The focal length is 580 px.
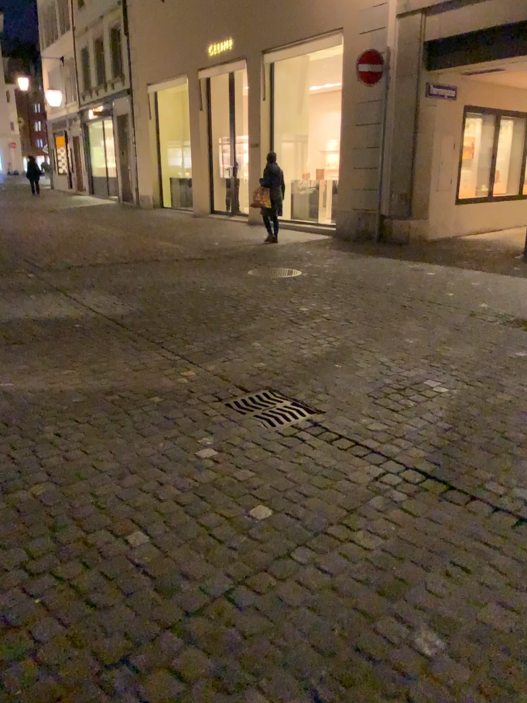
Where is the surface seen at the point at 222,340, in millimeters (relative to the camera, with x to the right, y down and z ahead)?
(-316, -26, 4578)

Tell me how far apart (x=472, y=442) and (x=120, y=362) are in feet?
7.83

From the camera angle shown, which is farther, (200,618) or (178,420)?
(178,420)

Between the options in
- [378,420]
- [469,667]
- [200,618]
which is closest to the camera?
[469,667]

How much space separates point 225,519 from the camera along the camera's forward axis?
2258 millimetres

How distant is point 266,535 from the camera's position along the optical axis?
2.16m

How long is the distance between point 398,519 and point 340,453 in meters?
0.59

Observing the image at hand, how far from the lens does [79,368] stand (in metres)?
3.95

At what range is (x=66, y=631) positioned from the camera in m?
1.69

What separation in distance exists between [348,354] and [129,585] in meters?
2.67

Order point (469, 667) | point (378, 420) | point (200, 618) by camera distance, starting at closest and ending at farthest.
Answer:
point (469, 667) < point (200, 618) < point (378, 420)

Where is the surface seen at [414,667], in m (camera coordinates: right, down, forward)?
(0.41, 0.87, 1.56)

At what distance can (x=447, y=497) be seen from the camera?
2.43m

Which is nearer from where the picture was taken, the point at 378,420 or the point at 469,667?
the point at 469,667

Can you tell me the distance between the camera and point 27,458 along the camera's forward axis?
107 inches

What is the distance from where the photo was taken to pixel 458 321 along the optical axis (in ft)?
16.3

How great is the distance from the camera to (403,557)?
2031 mm

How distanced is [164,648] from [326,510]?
893 millimetres

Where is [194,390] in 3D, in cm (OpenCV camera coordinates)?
(-42, 29, 363)

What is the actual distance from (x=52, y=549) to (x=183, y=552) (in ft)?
1.53

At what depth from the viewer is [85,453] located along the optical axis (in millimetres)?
2783

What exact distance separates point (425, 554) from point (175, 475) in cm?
112

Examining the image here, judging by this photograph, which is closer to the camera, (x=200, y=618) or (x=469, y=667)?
(x=469, y=667)
